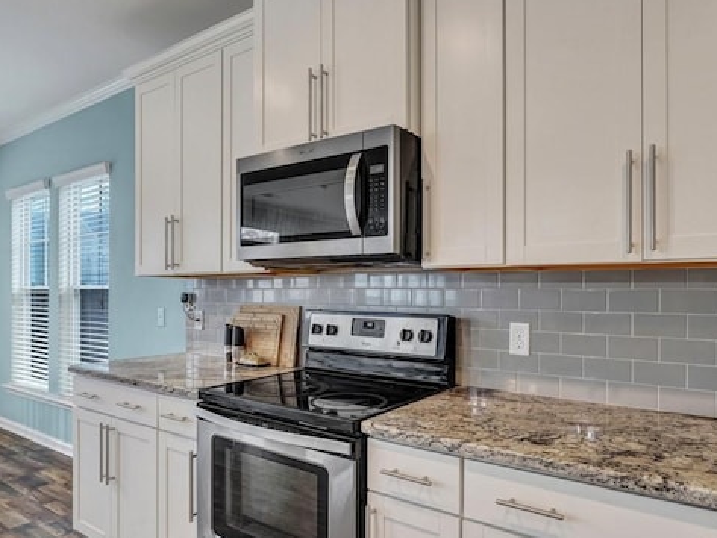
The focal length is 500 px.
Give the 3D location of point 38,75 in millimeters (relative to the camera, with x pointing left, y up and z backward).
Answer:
(2116, 1286, -3574)

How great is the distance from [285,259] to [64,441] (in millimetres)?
3269

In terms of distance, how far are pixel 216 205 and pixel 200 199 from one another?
4.5 inches

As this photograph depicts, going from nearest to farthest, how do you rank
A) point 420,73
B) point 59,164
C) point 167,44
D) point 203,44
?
point 420,73 → point 203,44 → point 167,44 → point 59,164

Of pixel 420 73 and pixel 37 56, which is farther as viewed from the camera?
pixel 37 56

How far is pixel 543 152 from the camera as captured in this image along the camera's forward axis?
144cm

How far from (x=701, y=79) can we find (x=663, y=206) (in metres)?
0.32

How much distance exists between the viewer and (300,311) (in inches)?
96.9

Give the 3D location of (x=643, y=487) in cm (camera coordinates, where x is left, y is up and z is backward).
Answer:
(-58, -44, -96)

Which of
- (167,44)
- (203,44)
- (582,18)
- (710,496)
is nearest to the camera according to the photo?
(710,496)

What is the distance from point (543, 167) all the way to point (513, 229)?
0.20 m

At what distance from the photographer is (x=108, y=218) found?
372 centimetres

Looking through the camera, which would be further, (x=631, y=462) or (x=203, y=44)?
(x=203, y=44)

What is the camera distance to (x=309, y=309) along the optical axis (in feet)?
7.91

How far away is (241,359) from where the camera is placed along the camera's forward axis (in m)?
2.47

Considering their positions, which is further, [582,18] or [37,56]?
[37,56]

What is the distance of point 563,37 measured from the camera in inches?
55.7

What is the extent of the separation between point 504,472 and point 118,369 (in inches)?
77.4

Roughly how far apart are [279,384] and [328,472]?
0.58m

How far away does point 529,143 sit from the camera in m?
1.46

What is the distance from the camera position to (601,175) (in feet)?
4.38

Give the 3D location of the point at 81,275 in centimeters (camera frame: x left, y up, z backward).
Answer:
(212, -5, -403)

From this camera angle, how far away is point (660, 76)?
1.26 meters
